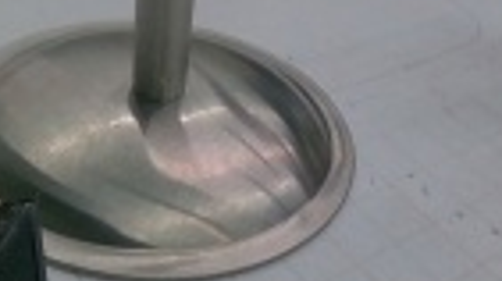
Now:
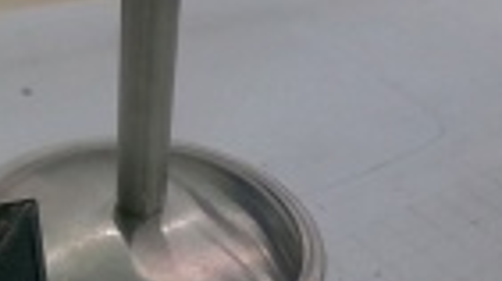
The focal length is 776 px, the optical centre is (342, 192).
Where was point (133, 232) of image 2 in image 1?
[149, 119]
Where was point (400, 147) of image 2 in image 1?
[435, 47]
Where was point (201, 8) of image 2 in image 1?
out of view
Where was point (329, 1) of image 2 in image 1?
out of view
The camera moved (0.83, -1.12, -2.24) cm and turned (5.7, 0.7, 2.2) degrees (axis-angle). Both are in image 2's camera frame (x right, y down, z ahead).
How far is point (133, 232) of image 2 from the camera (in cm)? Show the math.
In image 1: (149, 119)
Lens distortion: small
Without the rotation = (149, 119) rotated by (-5.7, -0.7, -2.2) degrees = (138, 204)
Disparity in y = 204 - 232 = -28 px
Pixels from centre = 204 - 192 = 12 px
Depth = (focal length × move down - pixels from centre × move ahead) / disparity = (776 × (-1.12) - 12 × (-2.24)) / (-28) = (-869.12 - (-26.88)) / (-28) = -842.24 / (-28) = 30.1 cm
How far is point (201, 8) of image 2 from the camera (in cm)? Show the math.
In image 1: out of view, so can't triangulate
Depth by eye ≈ 50.9 cm
